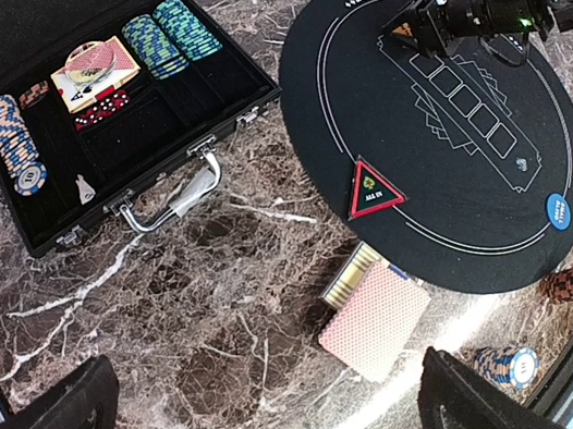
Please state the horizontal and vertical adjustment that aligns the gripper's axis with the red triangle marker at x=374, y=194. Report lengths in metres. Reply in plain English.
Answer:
Aligning the claw with the red triangle marker at x=374, y=194 in the gripper frame takes 0.112 m right and 0.074 m down.
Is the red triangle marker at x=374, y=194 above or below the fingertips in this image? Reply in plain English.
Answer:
The red triangle marker at x=374, y=194 appears above the fingertips in the image.
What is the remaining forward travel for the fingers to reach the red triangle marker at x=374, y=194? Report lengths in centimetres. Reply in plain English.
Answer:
Only counting the approach direction, the red triangle marker at x=374, y=194 is forward of the fingertip plane by 27.0 cm.
